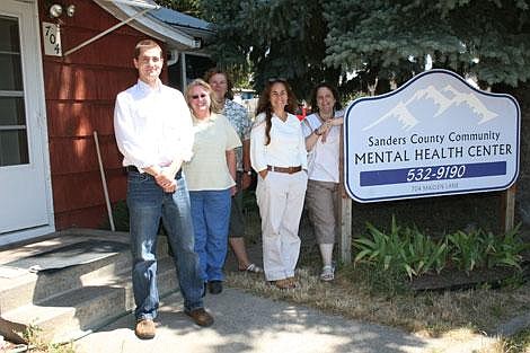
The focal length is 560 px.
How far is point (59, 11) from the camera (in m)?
5.004
